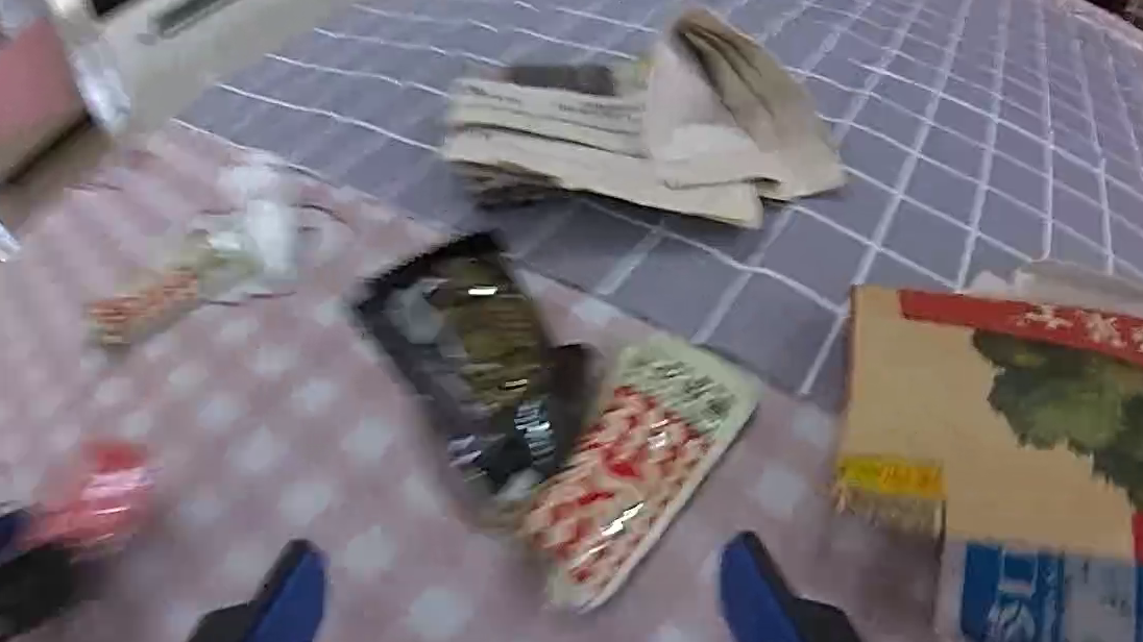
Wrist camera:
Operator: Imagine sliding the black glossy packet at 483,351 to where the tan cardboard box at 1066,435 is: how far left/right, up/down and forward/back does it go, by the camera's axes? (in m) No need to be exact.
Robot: 0.13 m to the right / 0.02 m down / 0.07 m back
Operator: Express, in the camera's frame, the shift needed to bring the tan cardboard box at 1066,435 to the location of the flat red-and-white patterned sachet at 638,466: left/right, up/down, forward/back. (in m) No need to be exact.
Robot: 0.09 m to the left / 0.01 m down / 0.05 m forward
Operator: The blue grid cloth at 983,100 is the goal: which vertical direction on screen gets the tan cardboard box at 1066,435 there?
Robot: up
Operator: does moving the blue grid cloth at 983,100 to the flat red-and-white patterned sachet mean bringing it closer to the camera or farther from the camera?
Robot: closer
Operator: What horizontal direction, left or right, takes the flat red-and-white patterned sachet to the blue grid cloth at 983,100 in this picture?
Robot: right
